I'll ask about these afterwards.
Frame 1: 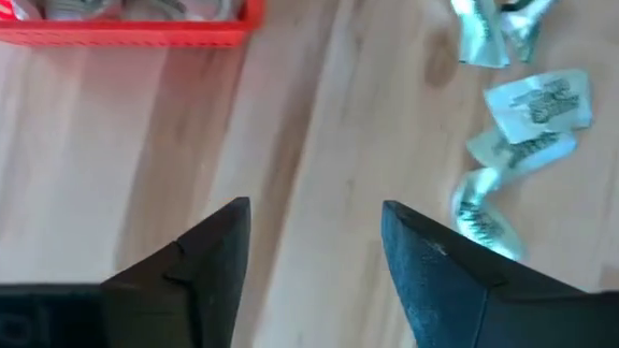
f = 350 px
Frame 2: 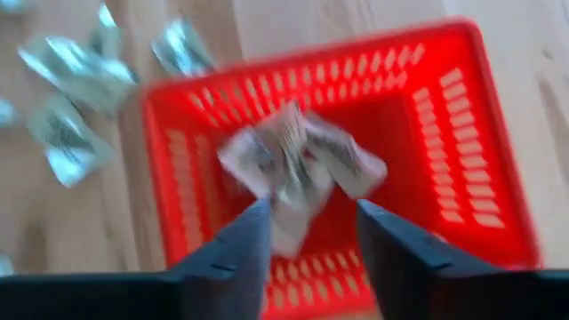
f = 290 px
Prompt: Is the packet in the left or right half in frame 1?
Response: Right.

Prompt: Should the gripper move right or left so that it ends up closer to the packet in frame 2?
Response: Left.

